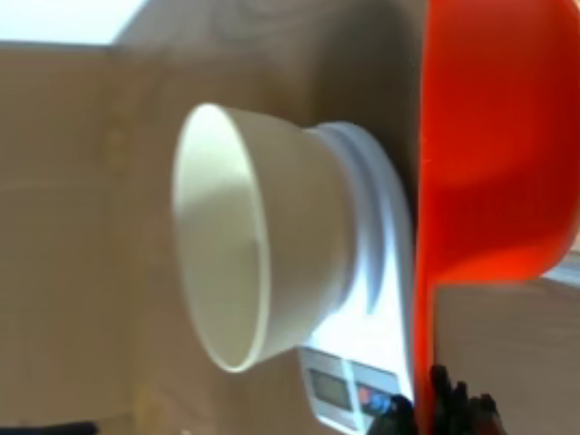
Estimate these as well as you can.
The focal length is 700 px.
Measured from the camera, the farther of the surface at [126, 352] and the surface at [225, 9] is the surface at [126, 352].
The estimated depth of the surface at [113, 278] from the camera is 120 cm.
With the surface at [550, 291] set to zero depth, the surface at [67, 356] sits at 85 cm.
Weighing the surface at [255, 255] against the surface at [481, 194] for camera distance, the nearer is the surface at [481, 194].
Between the surface at [113, 278] and the surface at [126, 352], the distance is 12 cm.
